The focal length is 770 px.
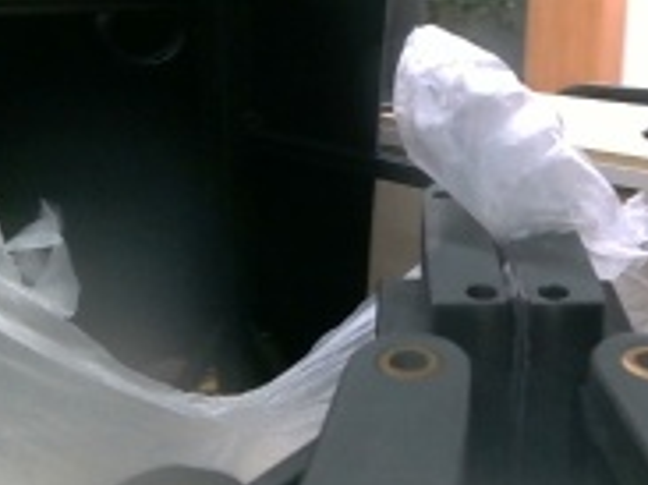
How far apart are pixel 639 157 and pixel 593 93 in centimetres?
81.3

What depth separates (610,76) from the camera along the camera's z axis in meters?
5.162

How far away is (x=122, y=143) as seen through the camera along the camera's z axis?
177.7cm

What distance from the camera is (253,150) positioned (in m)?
1.756

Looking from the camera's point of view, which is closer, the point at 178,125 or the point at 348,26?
the point at 348,26

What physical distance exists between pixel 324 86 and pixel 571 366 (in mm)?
1528

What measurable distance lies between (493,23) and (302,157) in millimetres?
4565

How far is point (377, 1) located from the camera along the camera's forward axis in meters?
1.445

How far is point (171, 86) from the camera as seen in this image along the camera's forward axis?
1828 millimetres

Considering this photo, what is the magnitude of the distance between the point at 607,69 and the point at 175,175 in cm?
411.9

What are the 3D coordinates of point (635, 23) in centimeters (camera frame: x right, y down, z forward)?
(212.2, -149.3, 494.8)

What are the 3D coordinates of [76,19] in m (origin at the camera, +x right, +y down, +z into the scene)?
(-0.504, -0.461, 1.623)

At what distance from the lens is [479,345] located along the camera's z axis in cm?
8.9

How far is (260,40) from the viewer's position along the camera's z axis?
1.672 meters

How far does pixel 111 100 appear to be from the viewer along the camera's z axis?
173.2 cm

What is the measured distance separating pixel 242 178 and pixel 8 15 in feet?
1.897

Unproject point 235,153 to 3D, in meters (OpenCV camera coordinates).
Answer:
(-0.193, -0.201, 1.758)

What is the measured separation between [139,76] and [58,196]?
0.318 metres

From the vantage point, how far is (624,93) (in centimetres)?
212.4
